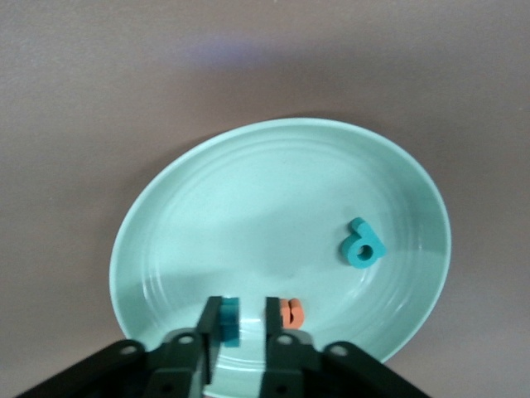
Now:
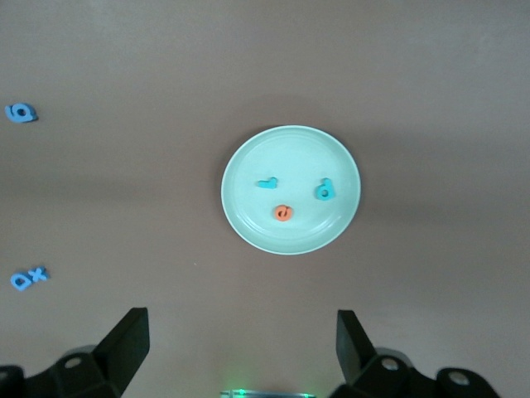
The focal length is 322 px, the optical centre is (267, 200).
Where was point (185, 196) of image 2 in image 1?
[70, 346]
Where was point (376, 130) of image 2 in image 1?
[446, 71]
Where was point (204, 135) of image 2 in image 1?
[42, 217]
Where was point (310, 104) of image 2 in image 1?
[265, 58]
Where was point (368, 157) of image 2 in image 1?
[439, 142]
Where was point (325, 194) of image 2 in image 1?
[366, 253]
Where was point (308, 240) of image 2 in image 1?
hidden
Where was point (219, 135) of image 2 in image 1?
[75, 206]
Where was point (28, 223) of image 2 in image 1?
out of view
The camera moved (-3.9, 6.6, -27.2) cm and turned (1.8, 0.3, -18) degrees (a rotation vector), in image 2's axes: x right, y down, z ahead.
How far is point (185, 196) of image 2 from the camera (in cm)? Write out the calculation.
Same point in image 1: (70, 346)
Lens distortion: small
Corrected for the turn = (70, 346) rotated by (-1.8, -0.3, 18) degrees = (28, 289)
Shift in x = 28 - 185 = -157 px
Pixels from centre = 28 - 267 = -239 px
Depth = (focal length × move right - pixels from centre × move ahead) / shift = (322 × (-3.9) - (-239) × (-27.2)) / (-157) = (-1255.8 - 6500.8) / (-157) = -7756.6 / (-157) = 49.4 cm
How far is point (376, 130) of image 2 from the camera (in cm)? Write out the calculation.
Same point in image 1: (446, 71)
Lens distortion: small
Corrected for the turn = (446, 71) rotated by (-1.8, -0.3, 18) degrees = (471, 143)
Shift in x = 471 - 376 = 95 px
Pixels from centre = 471 - 267 = 204 px
Depth = (focal length × move right - pixels from centre × move ahead) / shift = (322 × (-3.9) - 204 × (-27.2)) / 95 = (-1255.8 - (-5548.8)) / 95 = 4293 / 95 = 45.2 cm
